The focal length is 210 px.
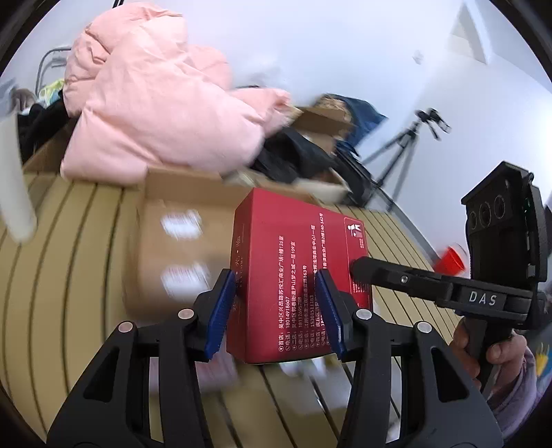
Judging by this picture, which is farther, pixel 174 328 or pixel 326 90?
pixel 326 90

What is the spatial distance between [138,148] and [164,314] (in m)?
0.244

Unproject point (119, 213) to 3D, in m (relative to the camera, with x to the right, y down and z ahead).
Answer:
(-0.239, -0.010, 0.268)

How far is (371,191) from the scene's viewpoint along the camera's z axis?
2.051 feet

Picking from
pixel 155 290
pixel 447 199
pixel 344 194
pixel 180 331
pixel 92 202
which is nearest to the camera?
pixel 180 331

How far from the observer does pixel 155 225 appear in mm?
280

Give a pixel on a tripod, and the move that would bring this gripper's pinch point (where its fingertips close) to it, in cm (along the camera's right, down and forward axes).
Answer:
(407,148), offset (76.6, -44.5, 86.5)

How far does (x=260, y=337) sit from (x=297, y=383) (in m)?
0.172

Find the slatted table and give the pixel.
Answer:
[69, 258]

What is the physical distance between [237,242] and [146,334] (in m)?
0.081

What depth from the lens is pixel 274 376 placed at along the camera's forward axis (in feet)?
0.650

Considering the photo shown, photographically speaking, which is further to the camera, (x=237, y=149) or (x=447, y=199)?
(x=447, y=199)

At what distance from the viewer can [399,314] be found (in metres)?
0.353

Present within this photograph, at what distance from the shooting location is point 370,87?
2.983 ft

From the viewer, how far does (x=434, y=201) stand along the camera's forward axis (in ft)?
5.864

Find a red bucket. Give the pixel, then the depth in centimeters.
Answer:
(448, 258), 153.6 centimeters

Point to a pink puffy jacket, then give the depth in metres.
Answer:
[155, 103], 0.247 metres

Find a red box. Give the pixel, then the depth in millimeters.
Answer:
(296, 241), 129 millimeters

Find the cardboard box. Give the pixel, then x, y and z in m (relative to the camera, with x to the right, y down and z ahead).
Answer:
[152, 247], at (-0.165, 0.039, 0.253)

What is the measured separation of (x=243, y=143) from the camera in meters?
0.367

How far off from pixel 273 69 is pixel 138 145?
682mm

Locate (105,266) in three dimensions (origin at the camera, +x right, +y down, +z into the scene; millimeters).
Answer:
(-213, 59, 202)

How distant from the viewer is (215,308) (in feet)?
0.263
